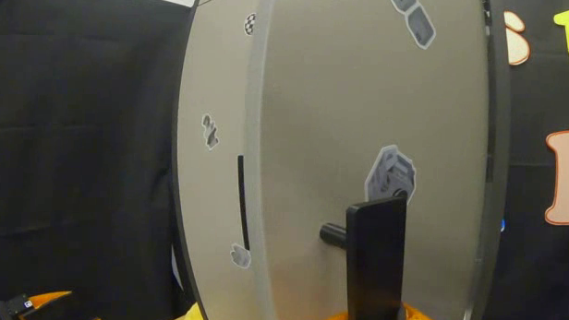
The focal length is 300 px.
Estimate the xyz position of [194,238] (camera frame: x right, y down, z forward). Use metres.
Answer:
(-0.191, 0.170, 0.565)

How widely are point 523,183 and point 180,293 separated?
1.584 meters

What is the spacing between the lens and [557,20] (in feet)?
1.854

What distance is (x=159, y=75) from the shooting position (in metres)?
1.318

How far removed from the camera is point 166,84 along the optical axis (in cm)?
136.3

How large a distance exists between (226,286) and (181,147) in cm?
31.4

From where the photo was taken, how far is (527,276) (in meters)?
0.602

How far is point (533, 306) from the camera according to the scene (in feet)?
1.888

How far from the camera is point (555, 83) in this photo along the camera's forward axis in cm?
58.1

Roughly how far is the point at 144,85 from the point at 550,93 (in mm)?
1599

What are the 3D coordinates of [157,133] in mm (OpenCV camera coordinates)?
(-628, -151, 1342)

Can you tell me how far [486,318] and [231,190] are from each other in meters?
0.906

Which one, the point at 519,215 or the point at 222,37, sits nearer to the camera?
the point at 222,37

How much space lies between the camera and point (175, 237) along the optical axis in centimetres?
134.0

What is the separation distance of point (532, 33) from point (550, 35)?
66 millimetres

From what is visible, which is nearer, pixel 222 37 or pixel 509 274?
pixel 222 37

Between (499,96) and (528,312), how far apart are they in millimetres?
899

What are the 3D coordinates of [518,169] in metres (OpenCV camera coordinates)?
(0.647, 0.019, 0.641)

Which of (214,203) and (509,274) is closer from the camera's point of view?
(214,203)

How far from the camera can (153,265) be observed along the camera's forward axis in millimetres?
1246

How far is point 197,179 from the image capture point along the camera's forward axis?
544 mm
